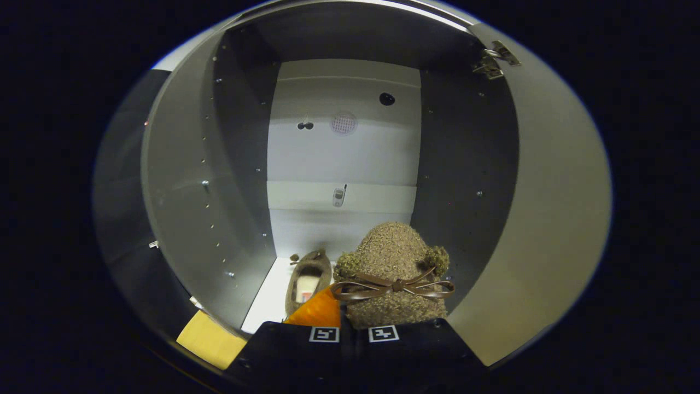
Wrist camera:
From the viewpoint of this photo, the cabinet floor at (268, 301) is 10.4 inches away.
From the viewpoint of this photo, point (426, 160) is 13.4 inches away.
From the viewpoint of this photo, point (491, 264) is 5.9 inches away.
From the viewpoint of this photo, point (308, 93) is 12.1 inches away.
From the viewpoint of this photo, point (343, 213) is 15.5 inches away.
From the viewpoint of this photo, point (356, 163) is 14.3 inches away.
